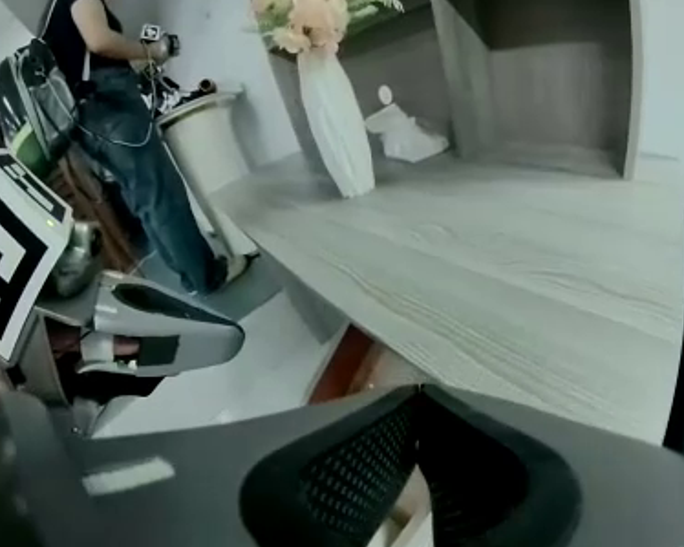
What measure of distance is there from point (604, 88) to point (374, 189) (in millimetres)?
379

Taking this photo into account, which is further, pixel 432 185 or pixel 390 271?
pixel 432 185

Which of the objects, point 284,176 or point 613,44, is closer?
point 613,44

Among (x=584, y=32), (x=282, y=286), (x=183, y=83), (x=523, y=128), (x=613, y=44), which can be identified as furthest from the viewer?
(x=183, y=83)

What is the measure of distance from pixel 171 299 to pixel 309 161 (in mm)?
593

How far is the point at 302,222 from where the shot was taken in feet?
1.27

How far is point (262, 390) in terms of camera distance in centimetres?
109.1

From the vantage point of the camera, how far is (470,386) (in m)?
0.13

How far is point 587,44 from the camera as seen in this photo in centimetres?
20.7

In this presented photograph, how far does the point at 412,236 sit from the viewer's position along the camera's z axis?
0.854 ft

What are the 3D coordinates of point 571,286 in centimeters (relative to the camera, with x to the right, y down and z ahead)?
(14.8, 1.1, 14.1)

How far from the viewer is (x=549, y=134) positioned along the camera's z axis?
33.4cm

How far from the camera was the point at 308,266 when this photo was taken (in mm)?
286

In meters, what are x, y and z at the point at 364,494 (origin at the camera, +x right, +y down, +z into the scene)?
(0.003, 0.073, 0.080)

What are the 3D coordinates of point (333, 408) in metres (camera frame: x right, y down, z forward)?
(-0.004, 0.046, 0.094)

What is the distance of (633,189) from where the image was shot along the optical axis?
181 millimetres

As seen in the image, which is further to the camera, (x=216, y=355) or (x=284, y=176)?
(x=284, y=176)

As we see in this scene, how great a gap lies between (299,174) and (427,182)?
1.204ft

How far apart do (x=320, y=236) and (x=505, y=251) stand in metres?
0.21

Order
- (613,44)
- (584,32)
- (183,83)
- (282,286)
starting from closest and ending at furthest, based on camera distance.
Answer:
(613,44)
(584,32)
(282,286)
(183,83)

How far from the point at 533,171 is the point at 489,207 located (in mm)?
114

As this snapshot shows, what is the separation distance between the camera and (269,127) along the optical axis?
128.5 cm

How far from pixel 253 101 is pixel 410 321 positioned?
150.8 centimetres
